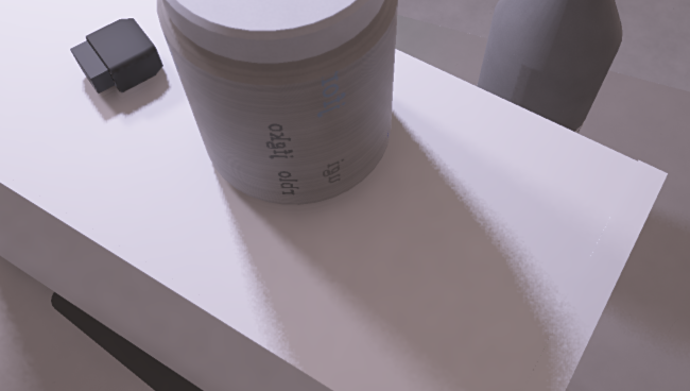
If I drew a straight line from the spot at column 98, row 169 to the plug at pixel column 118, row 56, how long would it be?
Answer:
5.5 cm
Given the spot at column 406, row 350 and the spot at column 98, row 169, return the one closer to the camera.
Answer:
The spot at column 406, row 350
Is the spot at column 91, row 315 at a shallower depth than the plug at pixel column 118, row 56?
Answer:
No
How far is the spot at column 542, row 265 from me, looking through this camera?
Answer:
29.0 cm
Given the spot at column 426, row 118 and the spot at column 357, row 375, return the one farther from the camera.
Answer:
The spot at column 426, row 118
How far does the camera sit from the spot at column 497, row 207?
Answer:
30.5 cm
